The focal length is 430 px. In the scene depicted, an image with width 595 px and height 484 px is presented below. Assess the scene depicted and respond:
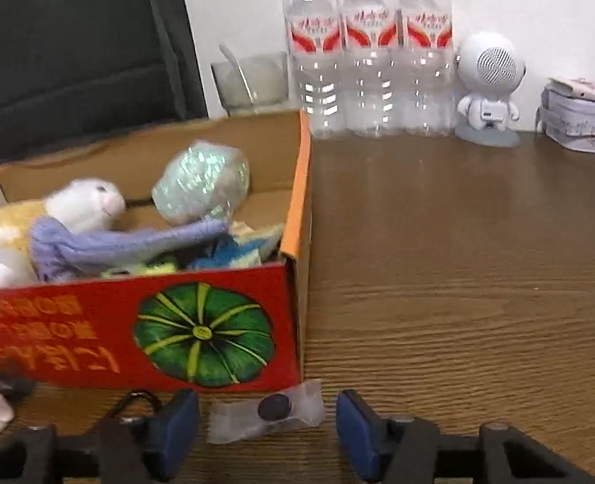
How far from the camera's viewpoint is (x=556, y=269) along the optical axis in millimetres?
247

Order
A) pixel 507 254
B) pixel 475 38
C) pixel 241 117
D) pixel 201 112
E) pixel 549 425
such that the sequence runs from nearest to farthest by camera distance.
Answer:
1. pixel 549 425
2. pixel 507 254
3. pixel 241 117
4. pixel 475 38
5. pixel 201 112

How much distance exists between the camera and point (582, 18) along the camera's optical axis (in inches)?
16.73

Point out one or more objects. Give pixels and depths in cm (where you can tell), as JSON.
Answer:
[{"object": "clear packet", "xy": [267, 412]}, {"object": "red box", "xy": [83, 320], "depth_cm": 16.4}, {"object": "wooden table", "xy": [498, 285], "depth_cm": 23.9}]

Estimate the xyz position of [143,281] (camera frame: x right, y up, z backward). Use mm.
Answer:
(-57, -14, -151)

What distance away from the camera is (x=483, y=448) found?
0.076m

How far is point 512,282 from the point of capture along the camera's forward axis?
0.787 ft

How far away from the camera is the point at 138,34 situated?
14.75 inches

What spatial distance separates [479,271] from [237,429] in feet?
0.577

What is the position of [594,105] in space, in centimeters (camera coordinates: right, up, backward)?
(36.1, 17.7, -41.3)

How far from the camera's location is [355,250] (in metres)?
0.287

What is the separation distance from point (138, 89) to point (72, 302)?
317 mm

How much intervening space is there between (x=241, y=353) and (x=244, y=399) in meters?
0.028

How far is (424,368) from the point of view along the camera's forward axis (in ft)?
0.628

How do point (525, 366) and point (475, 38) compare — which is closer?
point (525, 366)

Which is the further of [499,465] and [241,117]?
[241,117]

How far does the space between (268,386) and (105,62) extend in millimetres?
379

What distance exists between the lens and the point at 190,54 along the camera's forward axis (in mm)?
472
